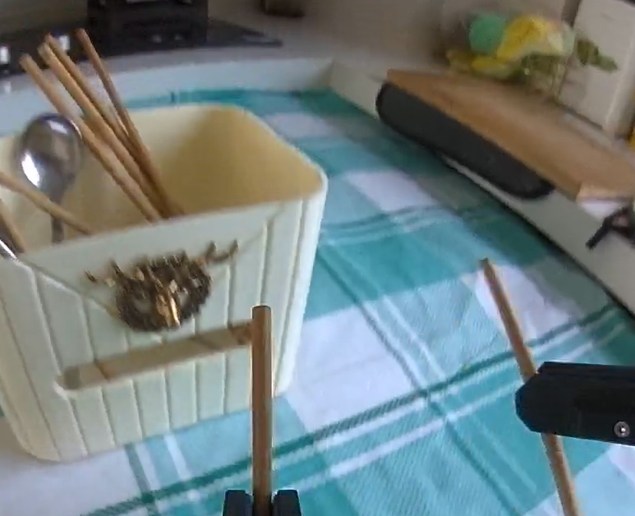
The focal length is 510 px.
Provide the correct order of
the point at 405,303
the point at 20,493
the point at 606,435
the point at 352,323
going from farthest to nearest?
the point at 405,303 → the point at 352,323 → the point at 20,493 → the point at 606,435

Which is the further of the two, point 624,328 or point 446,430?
point 624,328

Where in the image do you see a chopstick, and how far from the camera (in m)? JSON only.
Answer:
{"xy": [260, 407], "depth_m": 0.133}

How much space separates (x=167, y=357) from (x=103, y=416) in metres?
0.04

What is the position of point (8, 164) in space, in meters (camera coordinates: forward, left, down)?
(0.231, 0.159, -0.058)

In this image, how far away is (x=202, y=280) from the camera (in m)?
0.20

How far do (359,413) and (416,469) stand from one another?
4.6 cm

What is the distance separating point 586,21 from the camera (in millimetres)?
758

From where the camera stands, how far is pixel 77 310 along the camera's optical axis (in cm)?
17.4

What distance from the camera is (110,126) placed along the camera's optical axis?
25.7 cm

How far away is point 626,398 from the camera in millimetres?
126

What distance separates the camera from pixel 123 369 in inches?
8.02

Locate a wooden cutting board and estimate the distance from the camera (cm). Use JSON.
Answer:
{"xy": [513, 135], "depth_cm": 51.6}

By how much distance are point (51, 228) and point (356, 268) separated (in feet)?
0.72

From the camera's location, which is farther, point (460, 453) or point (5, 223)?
point (460, 453)

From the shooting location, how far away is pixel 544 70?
2.613 ft

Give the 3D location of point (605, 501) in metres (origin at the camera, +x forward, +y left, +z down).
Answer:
(0.249, -0.183, 0.135)

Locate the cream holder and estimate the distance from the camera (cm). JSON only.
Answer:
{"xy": [136, 327], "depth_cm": 19.0}

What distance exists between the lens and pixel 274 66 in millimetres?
684

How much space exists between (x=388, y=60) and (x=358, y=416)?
67.6 centimetres
